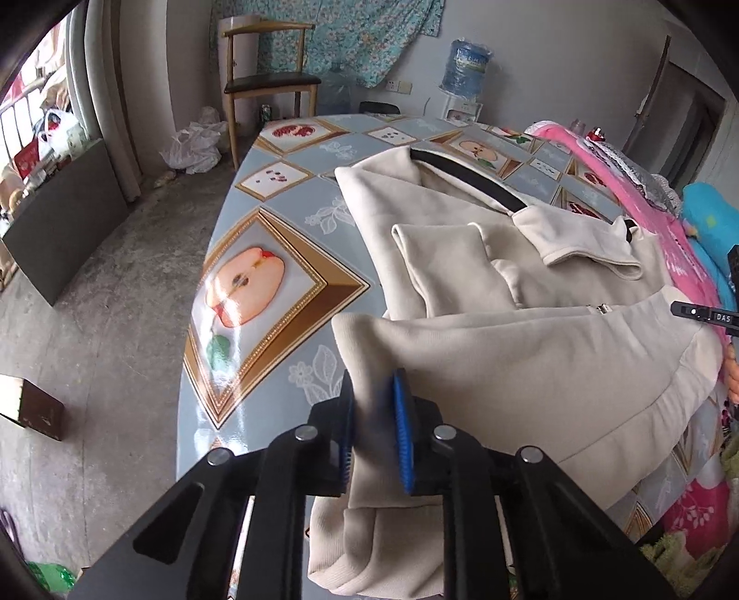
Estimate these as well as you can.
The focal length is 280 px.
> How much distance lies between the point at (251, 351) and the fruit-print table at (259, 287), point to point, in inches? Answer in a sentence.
The estimated distance from the fruit-print table at (259, 287) to the point at (251, 351) is 1.9 in.
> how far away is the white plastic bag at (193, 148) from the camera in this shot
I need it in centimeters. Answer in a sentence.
The camera is separated from the white plastic bag at (193, 148) by 101.8 cm.
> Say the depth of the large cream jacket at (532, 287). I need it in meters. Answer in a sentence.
Relative to the camera, the large cream jacket at (532, 287) sits at a depth of 0.185 m.
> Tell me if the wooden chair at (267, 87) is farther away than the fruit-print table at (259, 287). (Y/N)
Y
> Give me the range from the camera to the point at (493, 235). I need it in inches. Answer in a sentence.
From the viewpoint of this photo, the point at (493, 235) is 8.3 in away.
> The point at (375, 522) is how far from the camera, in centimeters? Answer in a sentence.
Along the camera's viewing axis, the point at (375, 522) is 9.7 cm out.
